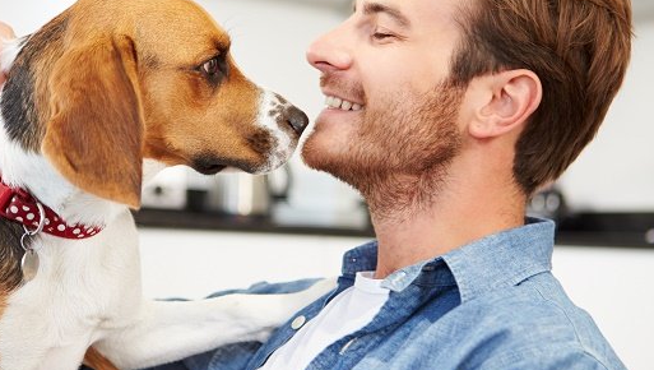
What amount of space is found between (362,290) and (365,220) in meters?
2.88

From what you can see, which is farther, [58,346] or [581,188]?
[581,188]

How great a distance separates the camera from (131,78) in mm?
1539

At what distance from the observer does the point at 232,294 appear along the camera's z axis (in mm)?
1933

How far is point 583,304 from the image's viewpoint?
376 centimetres

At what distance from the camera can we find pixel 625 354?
12.2 ft

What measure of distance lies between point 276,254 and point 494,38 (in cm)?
217

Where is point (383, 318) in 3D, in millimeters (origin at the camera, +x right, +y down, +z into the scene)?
(84, 199, 1497)

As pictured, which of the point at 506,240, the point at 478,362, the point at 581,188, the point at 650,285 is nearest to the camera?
the point at 478,362

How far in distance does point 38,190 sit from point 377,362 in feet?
1.86

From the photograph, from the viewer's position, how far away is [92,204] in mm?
1534

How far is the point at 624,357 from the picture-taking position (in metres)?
3.73

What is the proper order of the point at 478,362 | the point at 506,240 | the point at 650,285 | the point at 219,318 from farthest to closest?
the point at 650,285, the point at 219,318, the point at 506,240, the point at 478,362

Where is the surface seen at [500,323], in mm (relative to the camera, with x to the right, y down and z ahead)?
(226, 180, 1314)

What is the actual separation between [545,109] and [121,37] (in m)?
0.72

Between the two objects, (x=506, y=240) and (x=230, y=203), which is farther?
(x=230, y=203)

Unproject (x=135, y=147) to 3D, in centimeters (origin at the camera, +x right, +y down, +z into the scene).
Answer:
(-29, -6, 148)

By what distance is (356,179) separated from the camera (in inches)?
67.7

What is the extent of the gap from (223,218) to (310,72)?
4.08 feet

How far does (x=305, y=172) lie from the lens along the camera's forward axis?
4.58 metres

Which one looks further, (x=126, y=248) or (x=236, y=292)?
(x=236, y=292)

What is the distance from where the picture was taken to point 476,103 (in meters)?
1.70

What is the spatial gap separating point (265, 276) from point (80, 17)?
2209 mm
